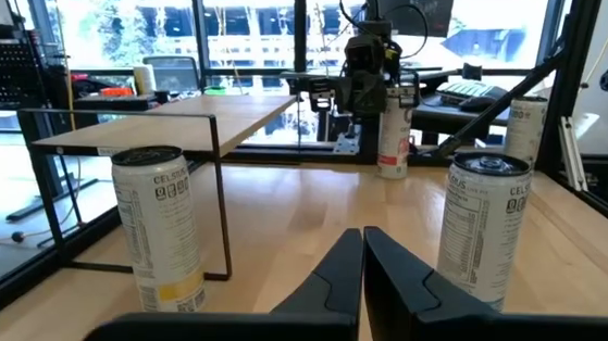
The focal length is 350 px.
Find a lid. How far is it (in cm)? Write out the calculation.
Pixel: (148, 155)
Endpoints: (111, 159), (181, 152)
Size in pixels = √((181 − 111)² + (159 − 152)²) = 70 px
Real size ≈ 5.5 cm
Depth = focal length × real size ÷ size in pixels = 350 × 5.5 ÷ 70 = 27.5 cm
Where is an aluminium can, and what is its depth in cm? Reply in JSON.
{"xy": [528, 108], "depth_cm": 59.5}
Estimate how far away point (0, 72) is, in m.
1.786
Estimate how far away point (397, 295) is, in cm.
6.5
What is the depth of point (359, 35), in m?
0.569
